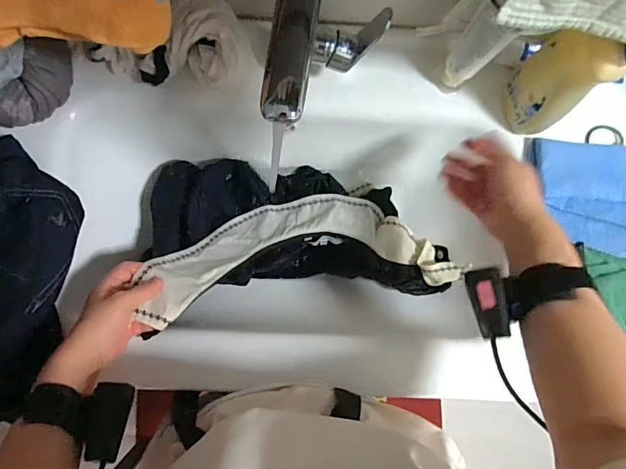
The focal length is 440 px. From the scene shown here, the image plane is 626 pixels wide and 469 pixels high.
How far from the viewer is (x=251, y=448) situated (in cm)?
31.0

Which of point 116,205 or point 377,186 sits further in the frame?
point 377,186

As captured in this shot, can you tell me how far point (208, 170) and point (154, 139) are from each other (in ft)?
0.30

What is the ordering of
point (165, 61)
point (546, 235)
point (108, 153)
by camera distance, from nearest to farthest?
point (546, 235)
point (165, 61)
point (108, 153)

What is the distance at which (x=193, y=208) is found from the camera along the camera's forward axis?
2.003ft

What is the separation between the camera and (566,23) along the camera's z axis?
388mm

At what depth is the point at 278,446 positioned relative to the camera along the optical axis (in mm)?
318

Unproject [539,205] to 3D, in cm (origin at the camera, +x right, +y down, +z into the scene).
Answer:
(22.3, -2.8, 45.9)

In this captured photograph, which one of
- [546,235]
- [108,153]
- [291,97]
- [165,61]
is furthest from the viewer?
[108,153]

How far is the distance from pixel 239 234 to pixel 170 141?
176 mm

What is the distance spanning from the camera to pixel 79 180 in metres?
0.55

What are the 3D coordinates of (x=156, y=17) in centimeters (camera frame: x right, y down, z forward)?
(-12.4, -17.1, 34.0)

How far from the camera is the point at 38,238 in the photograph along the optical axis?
48.1cm

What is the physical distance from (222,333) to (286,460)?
30.1cm

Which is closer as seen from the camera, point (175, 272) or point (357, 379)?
point (175, 272)

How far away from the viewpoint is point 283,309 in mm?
619

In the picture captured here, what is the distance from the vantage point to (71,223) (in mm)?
505

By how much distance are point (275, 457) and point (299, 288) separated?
33.2cm

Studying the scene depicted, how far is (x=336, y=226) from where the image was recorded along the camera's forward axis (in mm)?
617

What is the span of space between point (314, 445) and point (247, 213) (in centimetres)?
37.6

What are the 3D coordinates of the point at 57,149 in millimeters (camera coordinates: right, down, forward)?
(-319, -106, 524)

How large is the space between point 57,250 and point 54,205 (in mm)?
53

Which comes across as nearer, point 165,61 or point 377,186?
point 165,61
